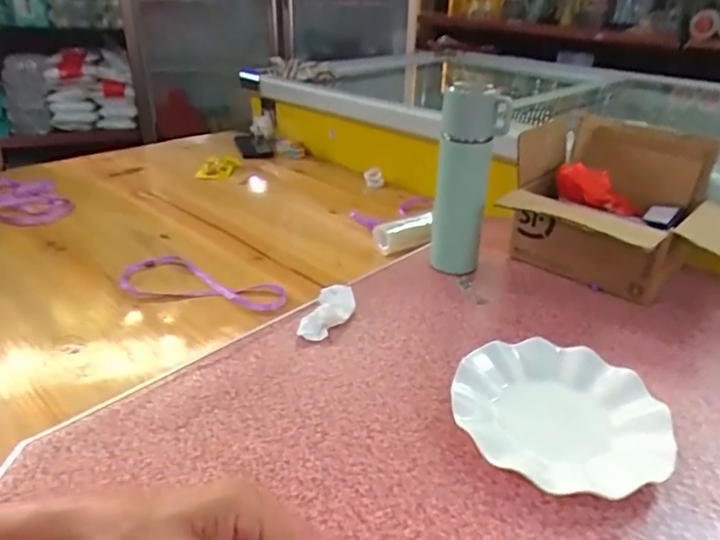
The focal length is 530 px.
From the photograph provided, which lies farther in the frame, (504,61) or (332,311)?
(504,61)

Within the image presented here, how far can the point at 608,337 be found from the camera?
585mm

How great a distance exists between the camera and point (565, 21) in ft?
5.870

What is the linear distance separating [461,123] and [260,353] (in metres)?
0.340

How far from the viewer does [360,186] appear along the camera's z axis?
1.067 m

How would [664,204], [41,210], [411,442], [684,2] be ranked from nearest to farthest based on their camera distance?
1. [411,442]
2. [664,204]
3. [41,210]
4. [684,2]

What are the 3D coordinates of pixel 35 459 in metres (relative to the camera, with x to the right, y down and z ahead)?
(-0.272, 0.159, 0.448)

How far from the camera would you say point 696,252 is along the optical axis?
0.709 metres

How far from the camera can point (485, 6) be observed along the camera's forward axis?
1.821 metres

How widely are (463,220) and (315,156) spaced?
61.1 cm

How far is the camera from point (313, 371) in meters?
0.539

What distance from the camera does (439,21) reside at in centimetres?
213.2

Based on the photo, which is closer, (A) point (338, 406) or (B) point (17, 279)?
(A) point (338, 406)

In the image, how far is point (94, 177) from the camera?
3.634 feet

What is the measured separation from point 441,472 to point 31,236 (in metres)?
0.783

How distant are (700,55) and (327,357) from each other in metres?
1.662

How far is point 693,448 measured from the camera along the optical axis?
17.79 inches

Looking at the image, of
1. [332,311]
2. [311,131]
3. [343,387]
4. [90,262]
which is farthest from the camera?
[311,131]

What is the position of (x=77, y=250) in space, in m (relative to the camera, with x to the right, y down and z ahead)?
(-0.441, -0.030, 0.832)

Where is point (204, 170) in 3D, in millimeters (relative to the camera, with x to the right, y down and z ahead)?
(-322, -206, 1101)

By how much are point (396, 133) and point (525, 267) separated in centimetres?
48.2

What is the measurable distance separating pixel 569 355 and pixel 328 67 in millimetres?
1059
